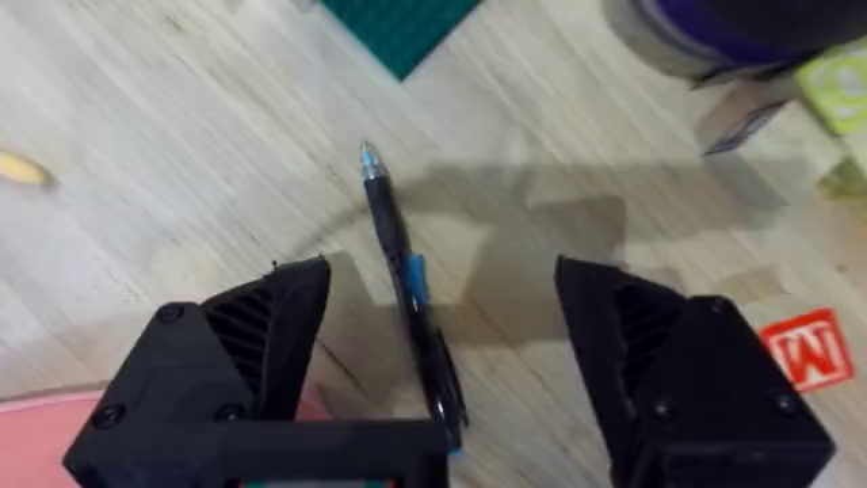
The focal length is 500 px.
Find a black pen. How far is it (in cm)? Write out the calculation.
Position in the image: (443, 397)
Edges: (369, 142), (459, 449)
Apparent size = sqrt((459 - 369)^2 + (449 - 142)^2) = 320 px
Real size: about 14.4 cm
Distance from the camera = focal length * real size / apparent size = 500 * 14.4 / 320 = 22.5 cm
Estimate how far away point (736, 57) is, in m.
0.185
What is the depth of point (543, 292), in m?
0.225
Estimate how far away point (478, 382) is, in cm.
22.8
